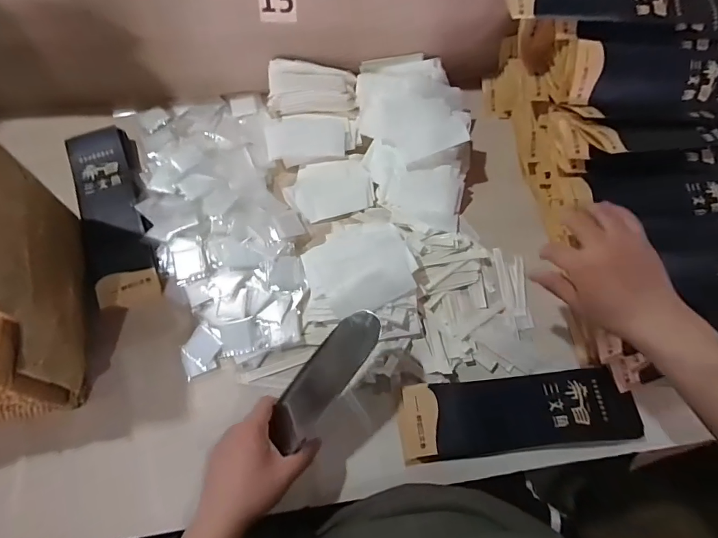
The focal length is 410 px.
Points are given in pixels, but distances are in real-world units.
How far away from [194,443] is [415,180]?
0.451 m

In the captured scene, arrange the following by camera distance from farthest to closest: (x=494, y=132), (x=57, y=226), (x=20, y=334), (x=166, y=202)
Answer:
(x=494, y=132) → (x=166, y=202) → (x=57, y=226) → (x=20, y=334)

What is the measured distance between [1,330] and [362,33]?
65.7 cm

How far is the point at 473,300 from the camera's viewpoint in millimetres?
566

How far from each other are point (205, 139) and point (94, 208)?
18.3 centimetres

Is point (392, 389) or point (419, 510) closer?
point (419, 510)

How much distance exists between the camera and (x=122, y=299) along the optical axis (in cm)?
52.9

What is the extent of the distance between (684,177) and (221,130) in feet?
2.100

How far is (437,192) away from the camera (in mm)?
589

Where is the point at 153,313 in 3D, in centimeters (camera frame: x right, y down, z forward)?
(-26.8, 5.8, 53.5)

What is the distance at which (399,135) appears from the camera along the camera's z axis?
1.912ft

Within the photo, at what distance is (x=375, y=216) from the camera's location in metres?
0.596

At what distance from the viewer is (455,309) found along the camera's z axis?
1.811 feet

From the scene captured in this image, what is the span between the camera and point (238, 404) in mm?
519

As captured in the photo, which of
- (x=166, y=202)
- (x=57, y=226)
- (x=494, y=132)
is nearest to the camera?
(x=57, y=226)

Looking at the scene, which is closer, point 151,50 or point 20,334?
point 20,334

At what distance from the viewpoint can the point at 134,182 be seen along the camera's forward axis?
585 millimetres

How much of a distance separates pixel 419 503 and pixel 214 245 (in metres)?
0.398

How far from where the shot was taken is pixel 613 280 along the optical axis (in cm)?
37.6

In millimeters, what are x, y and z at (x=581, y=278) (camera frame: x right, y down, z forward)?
(214, 10, 396)

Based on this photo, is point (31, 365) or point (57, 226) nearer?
point (31, 365)

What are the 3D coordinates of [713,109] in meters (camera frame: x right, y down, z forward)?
(0.483, -0.218, 0.560)

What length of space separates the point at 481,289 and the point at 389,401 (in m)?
0.199
